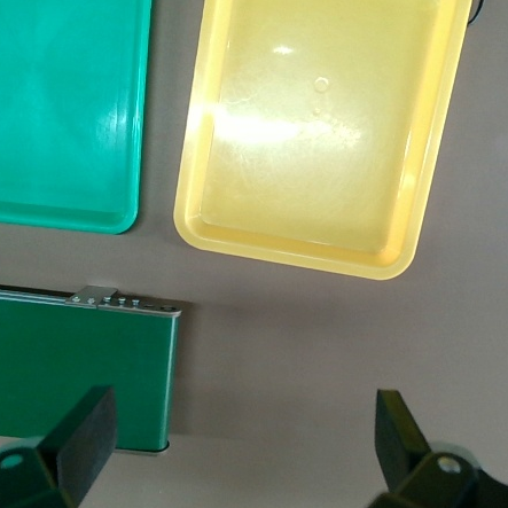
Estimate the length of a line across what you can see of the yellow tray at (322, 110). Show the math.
True size: about 26.2 cm
Edges: (193, 87), (442, 125)
Size in the image = sqrt((442 - 193)^2 + (125 - 87)^2) = 252 px
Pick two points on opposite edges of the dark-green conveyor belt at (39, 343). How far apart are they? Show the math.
True size: about 15.2 cm
Edges: (31, 435), (45, 291)
Size in the image = sqrt((45 - 31)^2 + (435 - 291)^2) = 145 px
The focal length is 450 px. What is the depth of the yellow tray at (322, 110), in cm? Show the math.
Depth = focal length * true size / size in the image = 450 * 26.2 / 252 = 46.8 cm
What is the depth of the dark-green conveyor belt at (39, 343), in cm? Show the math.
Depth = focal length * true size / size in the image = 450 * 15.2 / 145 = 47.2 cm
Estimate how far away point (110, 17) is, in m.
0.466
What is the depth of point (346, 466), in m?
0.554
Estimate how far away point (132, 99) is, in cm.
46.9
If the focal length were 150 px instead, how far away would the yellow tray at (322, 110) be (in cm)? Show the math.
Depth = focal length * true size / size in the image = 150 * 26.2 / 252 = 15.6 cm
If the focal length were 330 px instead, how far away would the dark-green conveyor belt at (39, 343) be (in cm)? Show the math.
Depth = focal length * true size / size in the image = 330 * 15.2 / 145 = 34.6 cm
